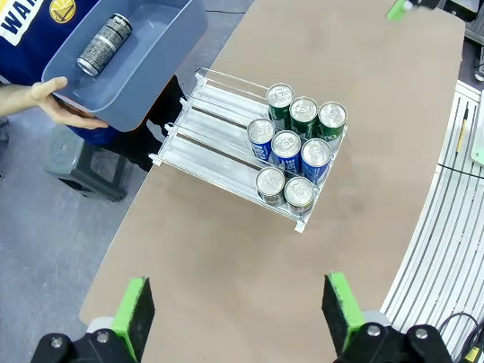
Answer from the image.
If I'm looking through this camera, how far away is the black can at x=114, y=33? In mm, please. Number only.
547

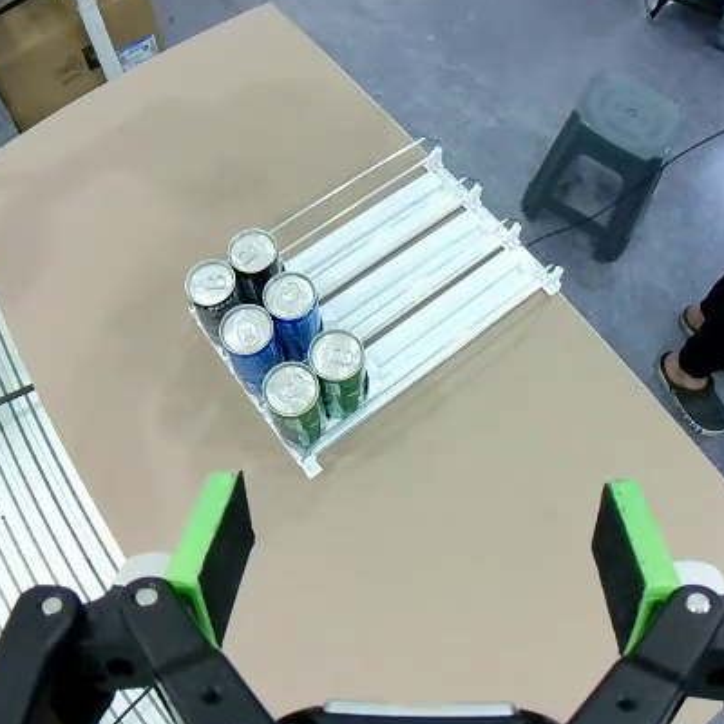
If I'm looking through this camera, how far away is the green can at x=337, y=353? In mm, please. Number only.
595

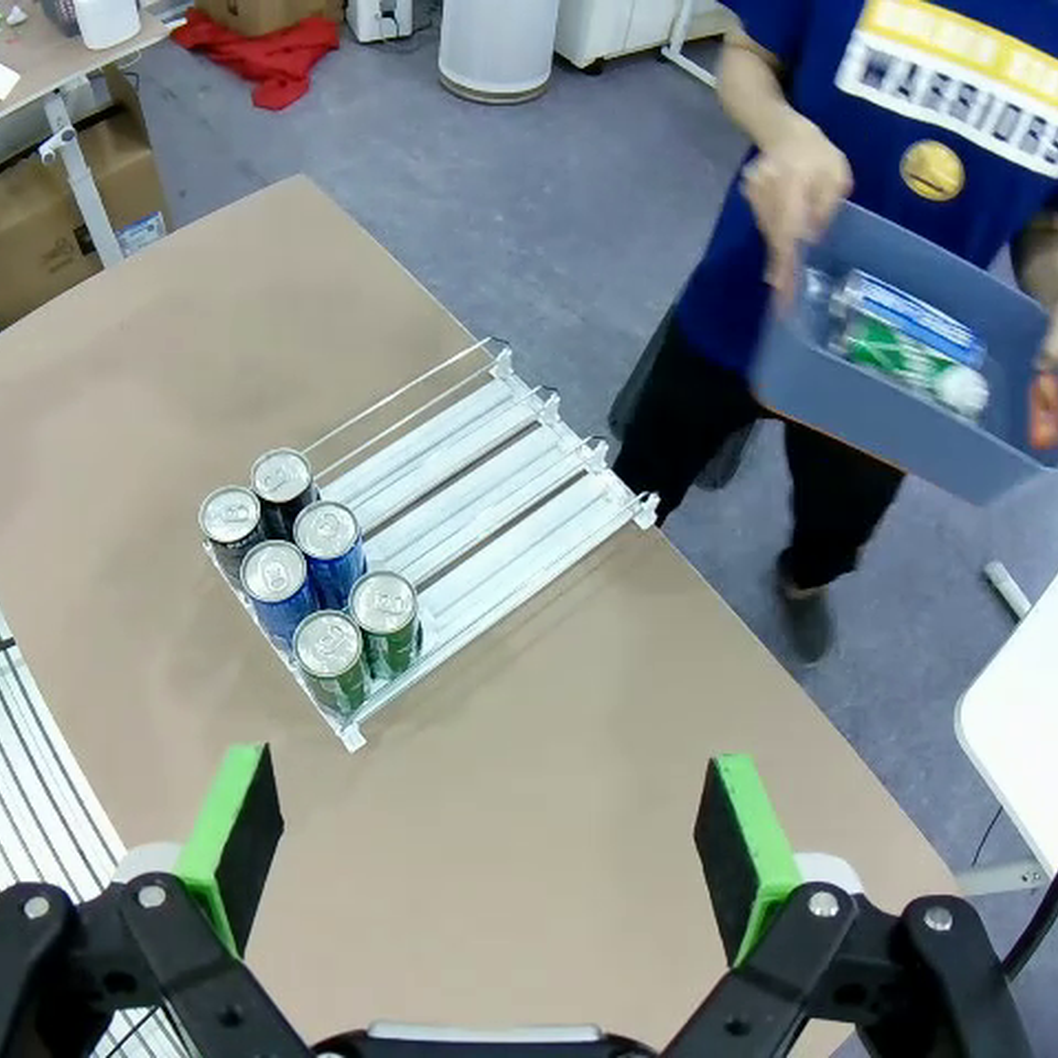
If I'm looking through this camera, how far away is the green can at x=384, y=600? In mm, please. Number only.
595

